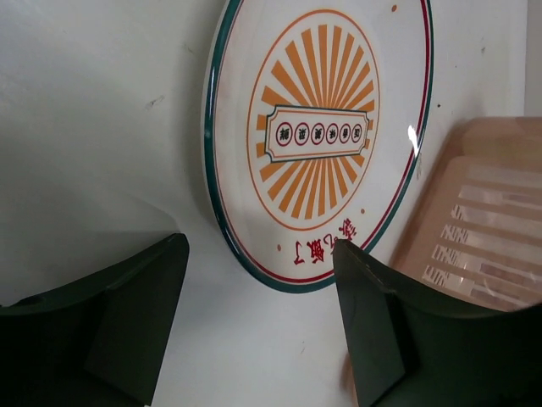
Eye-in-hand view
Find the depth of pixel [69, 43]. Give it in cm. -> about 10.0 cm
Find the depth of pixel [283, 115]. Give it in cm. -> about 17.3 cm
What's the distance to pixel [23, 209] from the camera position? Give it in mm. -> about 103 mm
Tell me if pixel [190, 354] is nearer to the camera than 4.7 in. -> no
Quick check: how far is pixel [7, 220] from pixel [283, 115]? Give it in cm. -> about 12.5 cm
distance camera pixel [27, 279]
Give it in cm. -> about 10.9 cm
